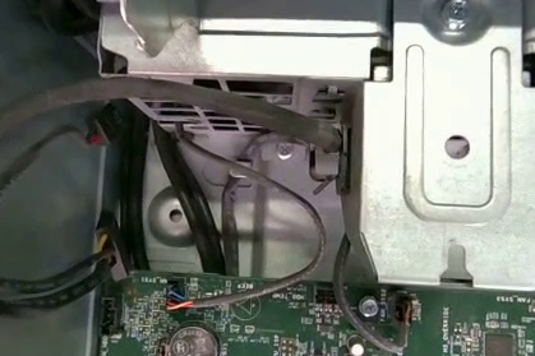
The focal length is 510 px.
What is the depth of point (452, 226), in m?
0.13
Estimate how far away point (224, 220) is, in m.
0.22
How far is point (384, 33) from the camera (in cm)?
13.5
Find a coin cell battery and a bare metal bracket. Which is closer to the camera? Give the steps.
Coin cell battery: pixel (188, 345), depth ≈ 20.1 cm
Bare metal bracket: pixel (455, 158), depth ≈ 12.8 cm
Comparison: 12.8 < 20.1
Closer to the camera: bare metal bracket
